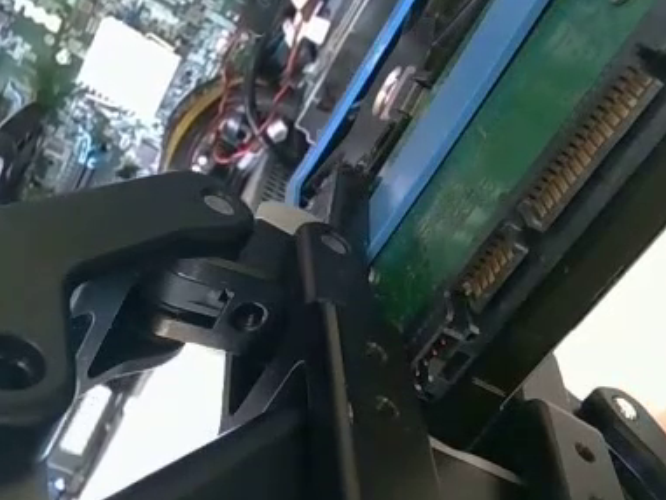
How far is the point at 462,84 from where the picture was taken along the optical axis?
129 millimetres

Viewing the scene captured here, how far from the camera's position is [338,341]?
0.302ft

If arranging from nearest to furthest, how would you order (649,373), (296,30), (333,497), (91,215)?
(333,497) < (91,215) < (296,30) < (649,373)

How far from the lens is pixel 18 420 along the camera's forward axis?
0.07 meters

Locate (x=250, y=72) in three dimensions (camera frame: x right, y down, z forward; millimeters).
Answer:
(-38, -82, 322)

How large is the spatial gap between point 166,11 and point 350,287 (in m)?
0.31

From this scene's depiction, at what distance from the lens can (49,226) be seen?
0.294ft

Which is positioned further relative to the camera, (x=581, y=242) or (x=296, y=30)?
(x=296, y=30)

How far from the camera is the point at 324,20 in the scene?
0.32 meters

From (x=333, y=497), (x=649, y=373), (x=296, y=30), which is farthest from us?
(x=649, y=373)

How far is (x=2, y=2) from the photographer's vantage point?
1.240 feet

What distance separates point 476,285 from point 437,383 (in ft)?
0.06

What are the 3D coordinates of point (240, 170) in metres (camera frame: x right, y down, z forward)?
(-0.052, -0.045, 0.398)

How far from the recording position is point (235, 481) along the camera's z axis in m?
0.07

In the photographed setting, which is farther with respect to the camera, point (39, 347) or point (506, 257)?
point (506, 257)

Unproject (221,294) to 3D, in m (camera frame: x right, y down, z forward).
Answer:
(-0.018, 0.007, 0.112)

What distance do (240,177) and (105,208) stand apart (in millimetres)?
300

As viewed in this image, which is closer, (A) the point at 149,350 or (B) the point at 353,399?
(B) the point at 353,399

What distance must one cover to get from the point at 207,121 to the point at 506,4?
235mm

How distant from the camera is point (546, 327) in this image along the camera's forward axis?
0.11 m

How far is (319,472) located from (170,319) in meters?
0.04

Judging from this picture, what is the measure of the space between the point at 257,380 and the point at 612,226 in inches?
2.34

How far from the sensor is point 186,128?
0.34 metres
